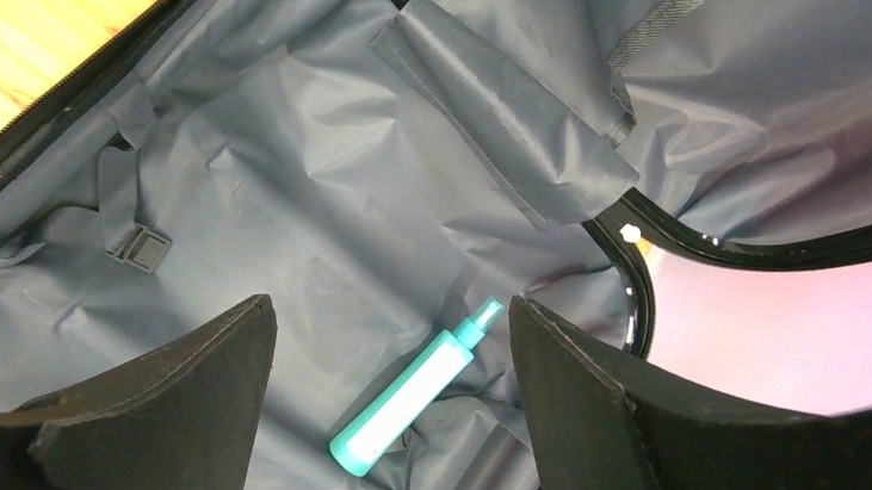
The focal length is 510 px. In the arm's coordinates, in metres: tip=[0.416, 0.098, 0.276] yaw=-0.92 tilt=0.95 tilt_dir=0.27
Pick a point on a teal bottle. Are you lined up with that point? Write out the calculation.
Teal bottle: at (414, 391)
Going straight down, the gripper lands at: (236, 266)
Error right in the picture ≈ 0.128 m
Error up in the picture ≈ -0.100 m
Picture right, in the arm's axes = (cos(yaw), sin(yaw)) = (cos(-0.92), sin(-0.92)) = (0.606, -0.796)
Picture up, in the arm's axes = (-sin(yaw), cos(yaw)) = (0.796, 0.606)
Move = error right × picture right + error up × picture up = 0.128 × (0.606, -0.796) + (-0.100) × (0.796, 0.606) = (-0.002, -0.162) m
Goal = tip + move = (0.416, 0.098) + (-0.002, -0.162) = (0.414, -0.064) m
Length of the move = √((-0.002)² + (-0.162)²) = 0.162 m
Lined up (within 0.02 m)? 0.162 ≥ 0.02, so no
